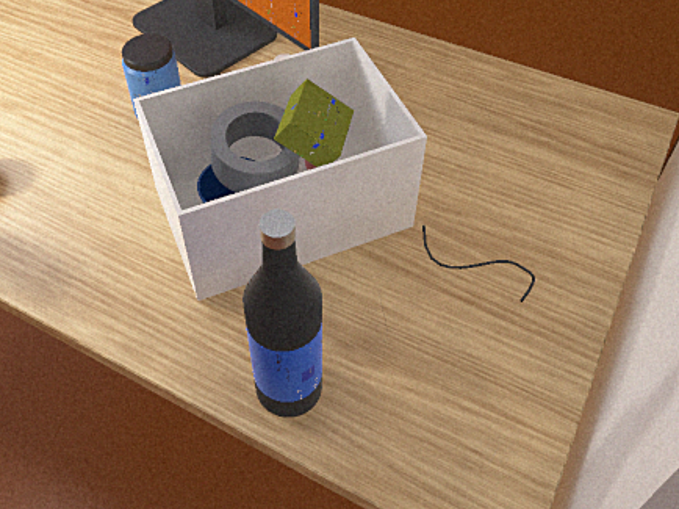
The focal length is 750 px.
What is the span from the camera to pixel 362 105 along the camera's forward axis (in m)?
1.014

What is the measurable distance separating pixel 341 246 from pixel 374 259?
45 mm

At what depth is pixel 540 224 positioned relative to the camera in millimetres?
1010

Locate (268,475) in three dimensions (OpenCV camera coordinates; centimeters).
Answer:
(-14.0, 42.4, 148.2)

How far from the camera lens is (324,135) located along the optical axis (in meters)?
0.870

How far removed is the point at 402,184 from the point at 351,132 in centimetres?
20.8

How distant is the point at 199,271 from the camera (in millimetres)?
883

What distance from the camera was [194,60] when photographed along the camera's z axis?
1180mm

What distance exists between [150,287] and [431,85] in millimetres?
542

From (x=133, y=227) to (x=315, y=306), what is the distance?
1.298ft

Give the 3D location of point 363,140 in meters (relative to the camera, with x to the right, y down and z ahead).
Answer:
(0.034, -0.163, 1.055)

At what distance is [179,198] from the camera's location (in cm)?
102.0

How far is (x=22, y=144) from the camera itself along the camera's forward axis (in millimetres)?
1078

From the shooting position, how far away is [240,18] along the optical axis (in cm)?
124.7

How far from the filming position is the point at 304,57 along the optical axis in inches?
37.50

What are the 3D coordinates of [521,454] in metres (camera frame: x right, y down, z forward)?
(0.192, 0.210, 0.829)
